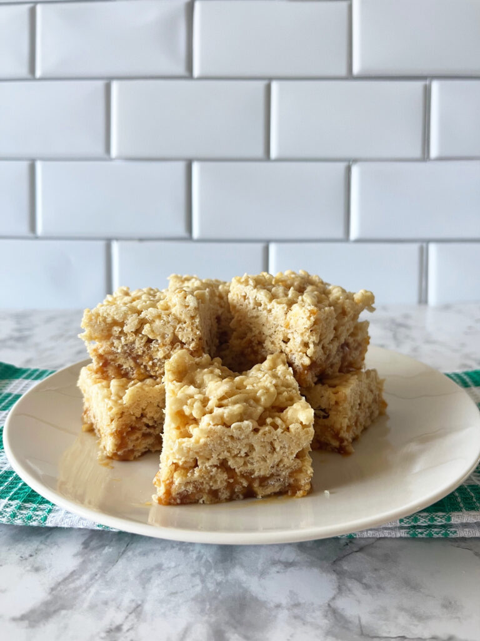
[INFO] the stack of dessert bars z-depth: 489 mm
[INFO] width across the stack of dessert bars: 160 mm
